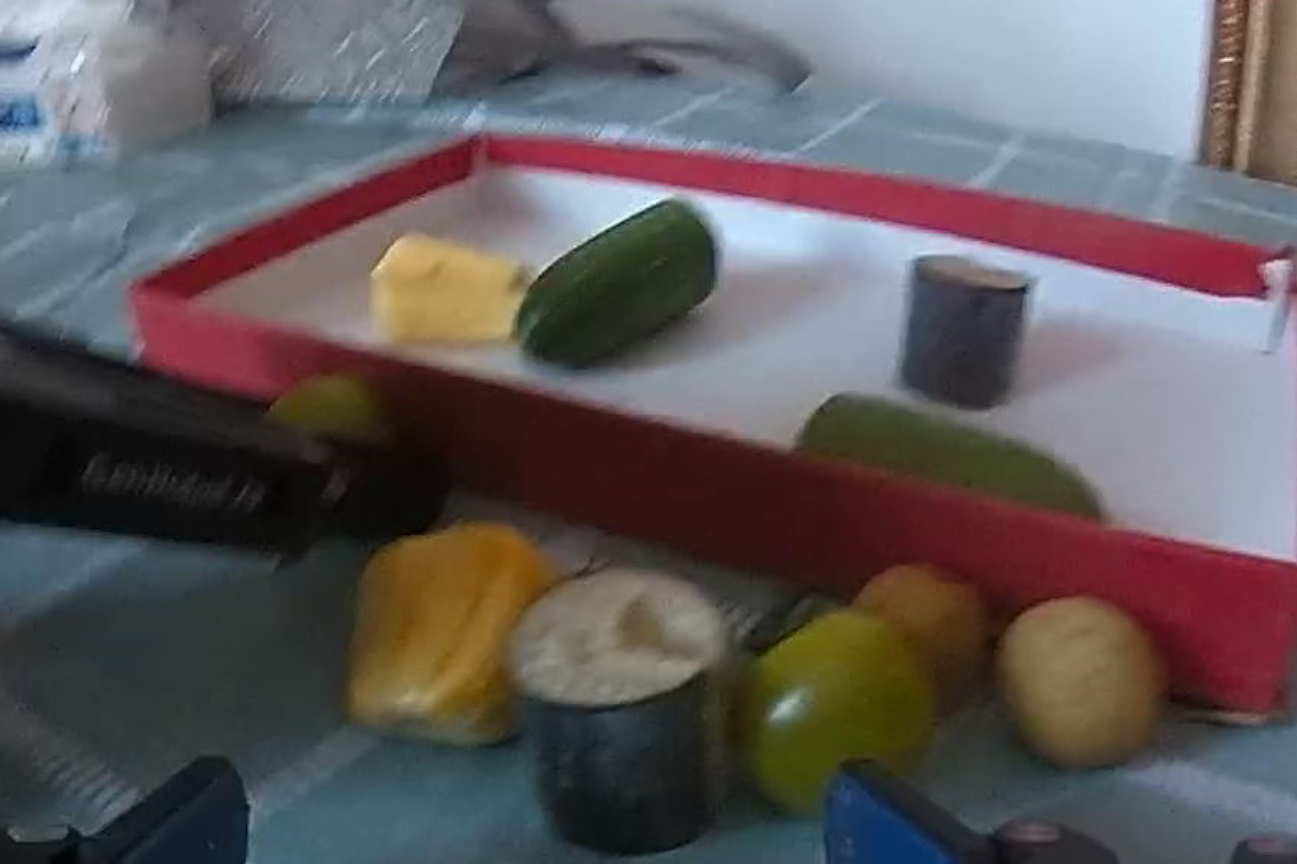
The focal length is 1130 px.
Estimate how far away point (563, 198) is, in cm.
43.0
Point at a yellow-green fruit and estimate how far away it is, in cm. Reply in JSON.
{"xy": [1079, 665], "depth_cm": 17.5}
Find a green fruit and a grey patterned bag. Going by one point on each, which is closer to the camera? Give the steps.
Green fruit: at (836, 692), depth ≈ 16.6 cm
Grey patterned bag: at (315, 5), depth ≈ 64.3 cm
Depths: 16.6 < 64.3
Closer to the camera: green fruit
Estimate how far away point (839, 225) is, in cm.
37.9
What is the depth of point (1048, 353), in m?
0.316
